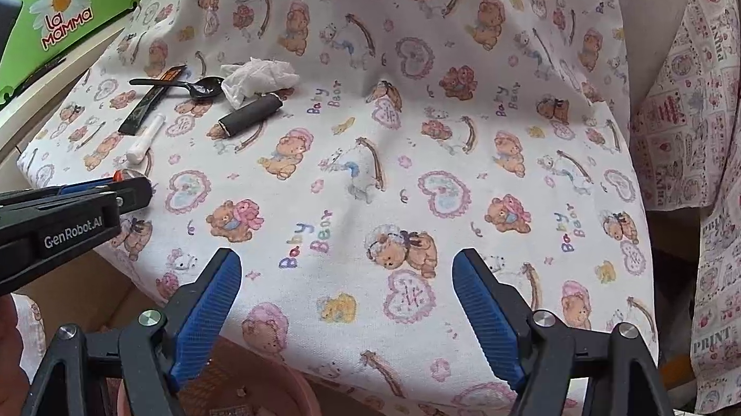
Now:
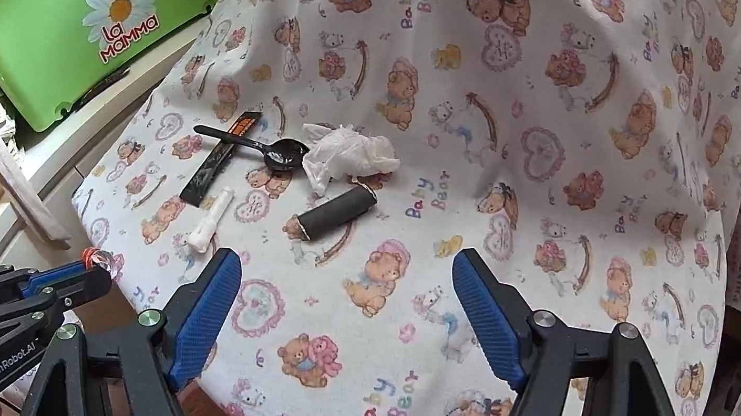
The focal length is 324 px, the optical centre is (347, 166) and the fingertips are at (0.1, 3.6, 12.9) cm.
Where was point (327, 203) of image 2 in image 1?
[242, 108]
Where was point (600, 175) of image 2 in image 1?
[470, 69]
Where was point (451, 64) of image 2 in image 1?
out of view
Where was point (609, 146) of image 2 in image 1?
[470, 41]
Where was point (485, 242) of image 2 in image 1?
[373, 115]
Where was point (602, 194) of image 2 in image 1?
[477, 86]
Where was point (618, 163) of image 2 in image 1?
[482, 55]
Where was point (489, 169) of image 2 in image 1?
[372, 72]
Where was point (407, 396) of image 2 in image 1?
[325, 229]
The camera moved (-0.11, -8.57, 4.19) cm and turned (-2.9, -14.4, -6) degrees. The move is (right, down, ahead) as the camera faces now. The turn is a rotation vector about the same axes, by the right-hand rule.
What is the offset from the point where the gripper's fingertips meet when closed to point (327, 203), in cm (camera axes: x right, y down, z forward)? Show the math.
Match in image 1: (242, 108)
Lens distortion: small
Corrected for the turn = (242, 108) rotated by (2.9, 14.4, 6) degrees = (333, 88)
Shift in y = 88 - 203 = -115 px
Pixels from centre = 88 - 166 = -78 px
Depth = (focal length * move down - pixels from centre * move ahead) / shift = (324 * (-8.57) - (-78) * 4.19) / (-115) = (-2776.68 - (-326.82)) / (-115) = -2449.86 / (-115) = 21.3 cm
Right of the camera = (x - centre x) * depth / focal length = (327 - 347) * 21.3 / 324 = -1.3 cm
Down from the camera = (y - centre y) * depth / focal length = (203 - 166) * 21.3 / 324 = 2.4 cm
From the fingertips = (right, down, depth) - fingertips = (-1.3, 2.4, 21.3) - (0.1, 3.6, 12.9) = (-1.4, -1.2, 8.4) cm
Between the fingers? no
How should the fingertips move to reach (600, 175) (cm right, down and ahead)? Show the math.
Match in image 1: (470, 69)
Lens distortion: too large to triangulate
Depth by eye: about 16.8 cm
Right of the camera: about 17.0 cm
Down from the camera: about 0.6 cm
From the fingertips = (right, down, depth) - fingertips = (17.0, 0.6, 16.8) - (0.1, 3.6, 12.9) = (16.9, -3.0, 3.9) cm
Between the fingers? no
